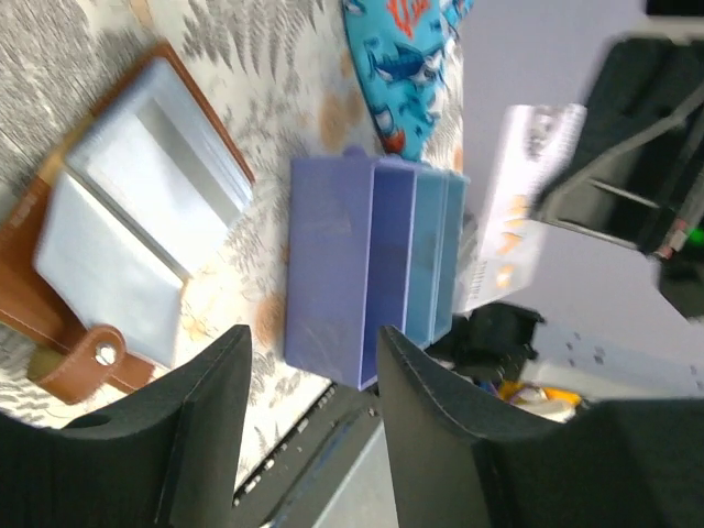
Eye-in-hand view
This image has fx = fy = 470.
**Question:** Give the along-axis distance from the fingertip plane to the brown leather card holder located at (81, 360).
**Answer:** 1.5 cm

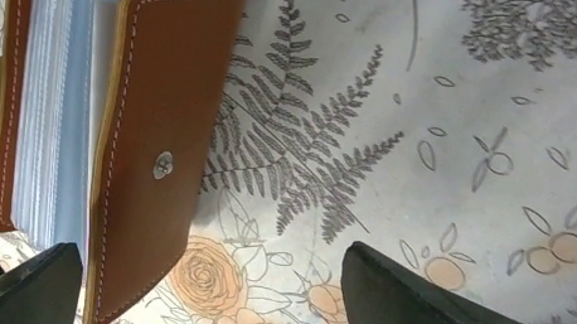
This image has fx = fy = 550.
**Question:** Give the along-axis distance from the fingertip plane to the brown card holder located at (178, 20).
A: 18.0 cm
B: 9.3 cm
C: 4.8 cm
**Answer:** C

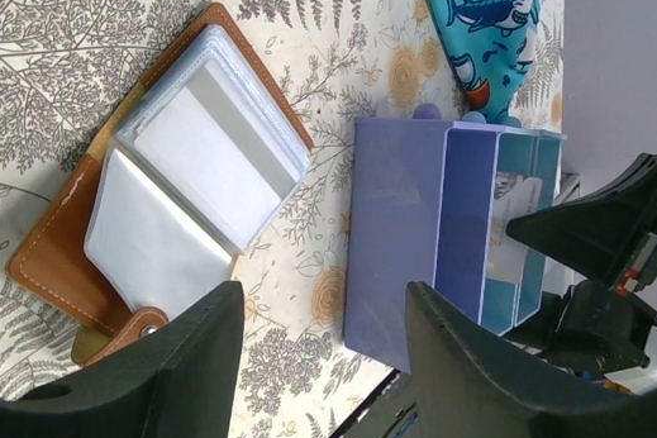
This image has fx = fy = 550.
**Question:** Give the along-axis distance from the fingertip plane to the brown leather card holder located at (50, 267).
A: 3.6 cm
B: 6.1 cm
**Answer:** A

